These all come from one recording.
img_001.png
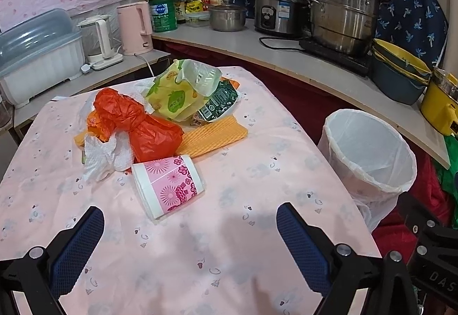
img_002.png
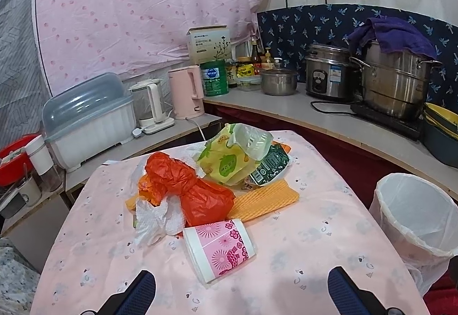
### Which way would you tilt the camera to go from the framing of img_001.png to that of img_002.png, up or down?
Up

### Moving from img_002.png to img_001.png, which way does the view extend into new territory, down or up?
Down

